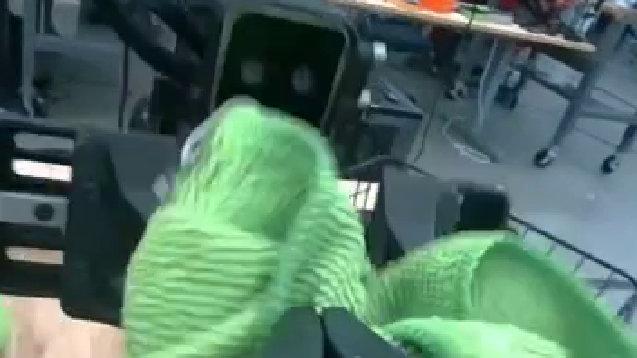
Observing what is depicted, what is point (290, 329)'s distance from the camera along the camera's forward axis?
0.093 m

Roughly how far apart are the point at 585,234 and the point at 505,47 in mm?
1237

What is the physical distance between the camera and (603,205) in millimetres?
3248

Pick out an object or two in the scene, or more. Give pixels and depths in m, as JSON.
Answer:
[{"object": "green towel", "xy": [281, 293], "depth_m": 0.110}]

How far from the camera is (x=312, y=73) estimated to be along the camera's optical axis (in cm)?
21.2

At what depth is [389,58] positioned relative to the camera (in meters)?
3.814

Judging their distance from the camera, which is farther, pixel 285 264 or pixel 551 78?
pixel 551 78

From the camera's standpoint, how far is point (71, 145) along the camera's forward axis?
17.4 centimetres

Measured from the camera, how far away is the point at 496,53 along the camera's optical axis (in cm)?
356.1

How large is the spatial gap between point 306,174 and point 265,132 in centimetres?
1.4

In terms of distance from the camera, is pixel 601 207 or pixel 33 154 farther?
pixel 601 207

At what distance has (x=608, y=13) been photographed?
3.235m

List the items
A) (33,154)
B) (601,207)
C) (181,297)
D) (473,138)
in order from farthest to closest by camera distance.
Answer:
(473,138) > (601,207) > (33,154) > (181,297)

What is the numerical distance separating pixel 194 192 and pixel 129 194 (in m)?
0.031

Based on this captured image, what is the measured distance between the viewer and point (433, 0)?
296.7cm

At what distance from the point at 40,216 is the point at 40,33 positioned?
2551 mm

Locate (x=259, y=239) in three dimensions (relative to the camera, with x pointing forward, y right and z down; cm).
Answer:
(11.8, -1.2, 1.2)

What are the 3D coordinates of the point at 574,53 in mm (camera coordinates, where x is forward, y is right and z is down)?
(3357, 1366, -668)
